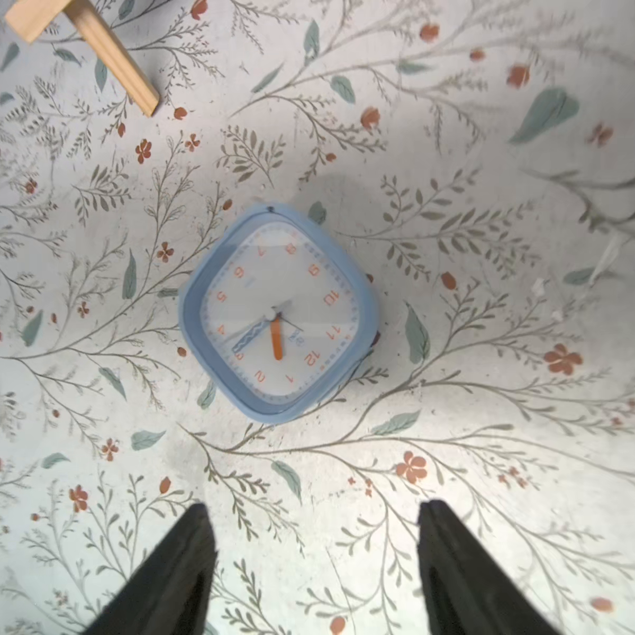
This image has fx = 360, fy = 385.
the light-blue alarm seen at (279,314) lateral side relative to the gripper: left
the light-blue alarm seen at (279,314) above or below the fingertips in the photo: above
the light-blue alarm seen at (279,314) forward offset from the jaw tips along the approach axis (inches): 5
